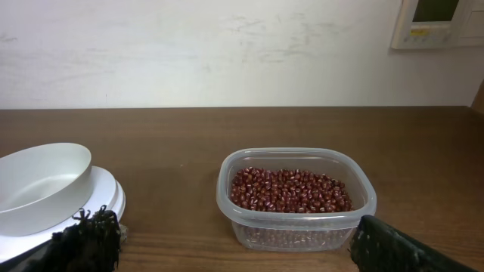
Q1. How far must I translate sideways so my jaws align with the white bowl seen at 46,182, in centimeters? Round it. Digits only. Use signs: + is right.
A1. -25

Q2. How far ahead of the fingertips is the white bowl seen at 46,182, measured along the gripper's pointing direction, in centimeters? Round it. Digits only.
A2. 19

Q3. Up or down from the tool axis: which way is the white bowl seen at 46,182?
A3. down

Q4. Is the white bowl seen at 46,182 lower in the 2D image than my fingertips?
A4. no

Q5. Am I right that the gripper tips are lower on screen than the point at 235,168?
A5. yes

